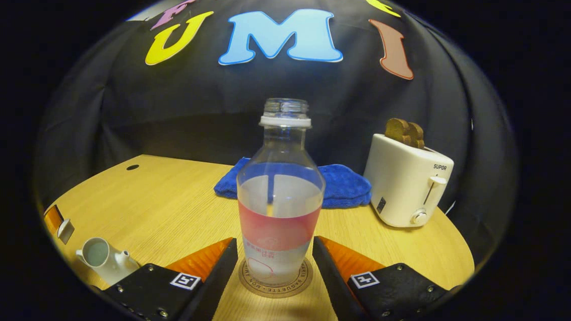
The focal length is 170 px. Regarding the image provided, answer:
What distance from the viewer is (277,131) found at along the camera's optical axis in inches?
3.13

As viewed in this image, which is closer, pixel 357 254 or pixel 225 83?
pixel 357 254

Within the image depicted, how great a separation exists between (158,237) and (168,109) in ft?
1.541

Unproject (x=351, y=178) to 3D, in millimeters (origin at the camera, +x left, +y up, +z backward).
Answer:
(-134, -40, -307)

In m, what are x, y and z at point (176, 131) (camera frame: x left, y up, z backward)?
(0.362, 0.118, -0.442)

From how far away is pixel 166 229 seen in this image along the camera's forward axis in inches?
6.74

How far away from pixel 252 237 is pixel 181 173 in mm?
408

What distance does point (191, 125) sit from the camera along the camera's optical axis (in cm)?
42.3

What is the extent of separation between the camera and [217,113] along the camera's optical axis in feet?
1.307

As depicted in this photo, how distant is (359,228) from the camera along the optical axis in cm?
20.7

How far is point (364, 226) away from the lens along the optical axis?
21.1 centimetres

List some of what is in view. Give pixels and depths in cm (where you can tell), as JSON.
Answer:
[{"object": "white teapot", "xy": [102, 259]}, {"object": "round coaster", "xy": [275, 291], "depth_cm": 10.1}, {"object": "clear water bottle", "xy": [279, 208]}, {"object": "wooden table", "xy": [167, 198], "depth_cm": 25.3}, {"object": "white toaster", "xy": [403, 188], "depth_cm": 17.9}, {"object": "blue cloth", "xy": [343, 186], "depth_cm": 28.1}]

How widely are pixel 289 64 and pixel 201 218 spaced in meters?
0.414

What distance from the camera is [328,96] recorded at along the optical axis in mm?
345

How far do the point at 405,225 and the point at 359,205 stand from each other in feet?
0.341

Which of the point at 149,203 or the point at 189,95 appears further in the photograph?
the point at 189,95

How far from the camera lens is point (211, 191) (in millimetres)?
303

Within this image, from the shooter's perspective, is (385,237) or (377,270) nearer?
(377,270)
